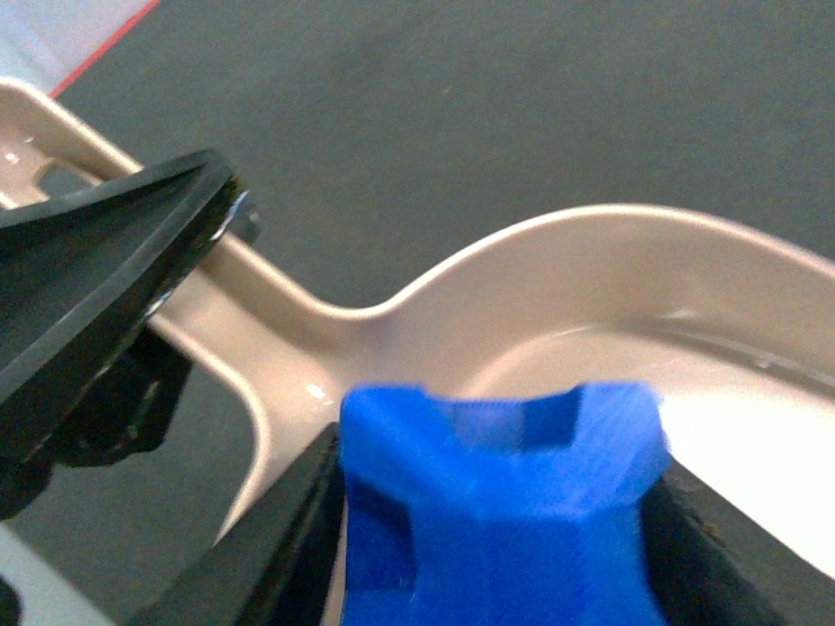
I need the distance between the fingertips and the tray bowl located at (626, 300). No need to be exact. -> roughly 9 centimetres
